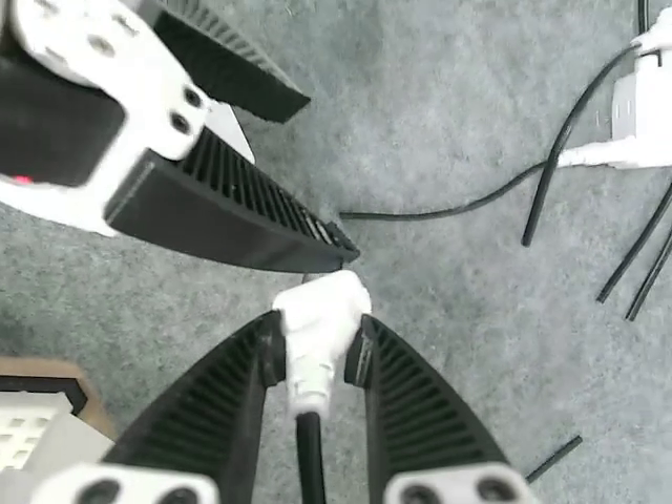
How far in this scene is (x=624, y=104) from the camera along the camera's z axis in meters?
0.263

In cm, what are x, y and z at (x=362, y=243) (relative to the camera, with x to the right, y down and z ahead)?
(0.9, -0.5, 24.7)

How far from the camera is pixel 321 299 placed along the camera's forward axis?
13.0 cm

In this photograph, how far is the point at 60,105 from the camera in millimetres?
83

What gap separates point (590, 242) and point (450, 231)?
92 mm

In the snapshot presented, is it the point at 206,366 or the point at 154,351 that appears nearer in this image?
the point at 206,366

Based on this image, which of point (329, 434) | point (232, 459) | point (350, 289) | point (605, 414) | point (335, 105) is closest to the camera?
point (232, 459)

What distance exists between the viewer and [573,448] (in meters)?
0.312

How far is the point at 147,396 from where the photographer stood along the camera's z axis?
23.5 cm

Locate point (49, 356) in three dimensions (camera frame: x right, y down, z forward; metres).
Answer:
(-0.138, 0.049, 0.222)

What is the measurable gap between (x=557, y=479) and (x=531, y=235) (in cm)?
16.8

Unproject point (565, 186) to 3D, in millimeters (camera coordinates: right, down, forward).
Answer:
(125, -38, 270)

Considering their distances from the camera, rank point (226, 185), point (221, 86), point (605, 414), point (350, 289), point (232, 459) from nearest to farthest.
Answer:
1. point (232, 459)
2. point (226, 185)
3. point (350, 289)
4. point (221, 86)
5. point (605, 414)

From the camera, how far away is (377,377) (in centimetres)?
10.8

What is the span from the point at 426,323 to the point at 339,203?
8.6 cm

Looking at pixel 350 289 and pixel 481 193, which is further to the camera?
pixel 481 193

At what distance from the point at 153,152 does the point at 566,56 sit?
23.9 cm

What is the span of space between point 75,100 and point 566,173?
25.3 centimetres

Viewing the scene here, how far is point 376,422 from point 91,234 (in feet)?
0.579

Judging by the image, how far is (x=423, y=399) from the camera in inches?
3.90

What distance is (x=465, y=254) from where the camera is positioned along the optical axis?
10.36 inches

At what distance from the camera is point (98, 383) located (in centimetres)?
22.9

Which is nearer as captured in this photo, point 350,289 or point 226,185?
point 226,185
